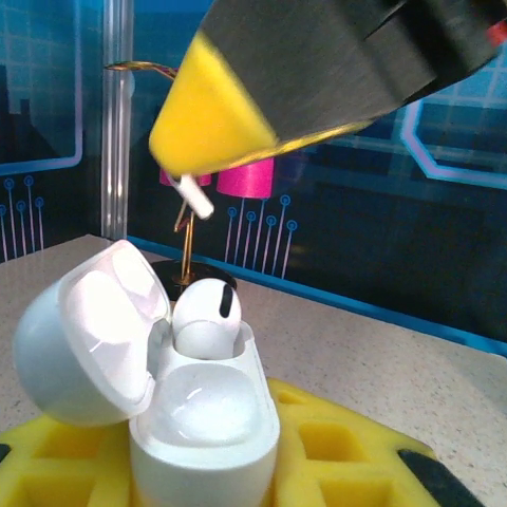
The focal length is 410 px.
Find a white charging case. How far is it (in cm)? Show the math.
Position in the image: (97, 361)
Endpoints: (55, 283), (270, 485)
Span in the image = sqrt((270 - 55)**2 + (485 - 283)**2) = 295 px
Physical span ~ 3.9 cm
Distance from the camera = focal length * physical span / span in the image = 410 * 3.9 / 295 = 5.4 cm
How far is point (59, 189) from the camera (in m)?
0.734
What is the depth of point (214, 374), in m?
0.064
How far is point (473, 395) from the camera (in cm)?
43.4
